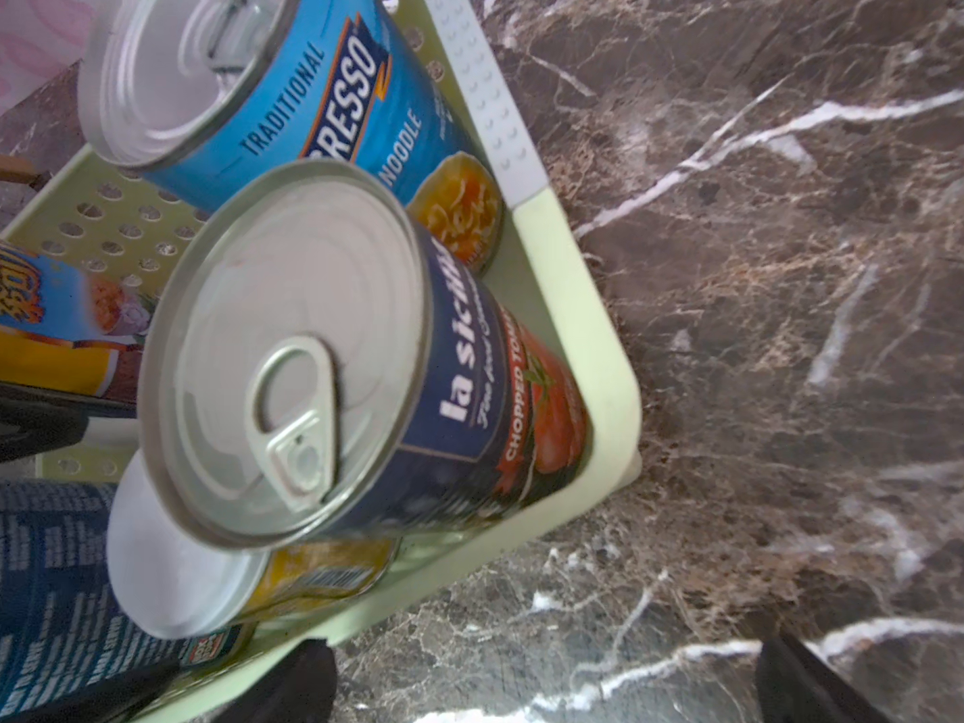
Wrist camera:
1. Determine whether the gripper is lined up with the dark can at (357, 403) to a tolerance of 4 cm.
no
2. Is the pale green basket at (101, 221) less than 12 cm from the gripper's fingertips?
no
3. Quick sanity check: is the blue soup can at (15, 629) closer than 12 cm to the end effector tips?
no
4. How far past the fingertips, in the pointing direction, is the dark can at (357, 403)? Tell me briefly.
Roughly 1.1 cm ahead of the tips.
